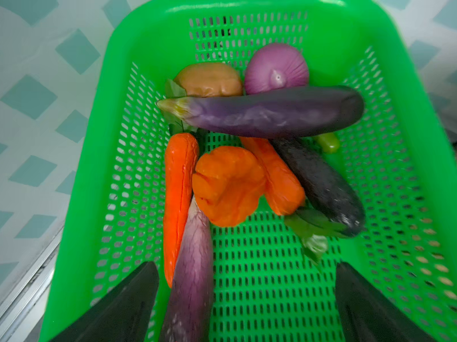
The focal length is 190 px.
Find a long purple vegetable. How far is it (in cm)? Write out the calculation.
Location: (298, 111)
Endpoints: (183, 121), (364, 106)
Size in the image = sqrt((364 - 183)^2 + (121 - 106)^2) = 182 px
Actual size ≈ 17.6 cm
Depth = focal length * actual size / size in the image = 190 * 17.6 / 182 = 18.4 cm
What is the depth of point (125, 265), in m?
0.15
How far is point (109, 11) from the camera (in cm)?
19.8
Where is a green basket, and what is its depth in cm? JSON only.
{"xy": [422, 254], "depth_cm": 14.1}
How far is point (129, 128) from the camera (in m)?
0.17
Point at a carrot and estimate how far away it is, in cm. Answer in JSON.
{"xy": [182, 147], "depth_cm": 20.2}
